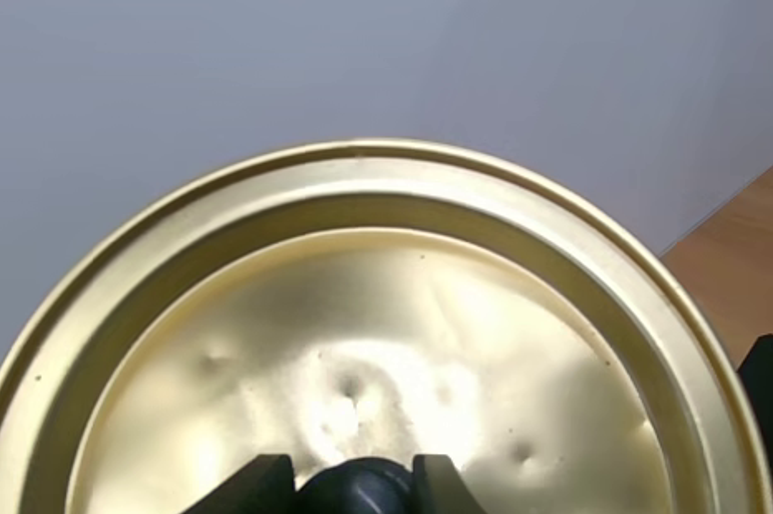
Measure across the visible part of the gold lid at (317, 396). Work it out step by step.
Physical span ≈ 16.1 cm
Opposite edges: (6, 359), (762, 450)
Span in pixels = √((762 − 6)² + (450 − 359)²) = 761 px
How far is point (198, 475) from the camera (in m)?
0.15
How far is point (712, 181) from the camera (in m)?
0.65
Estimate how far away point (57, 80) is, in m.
0.28
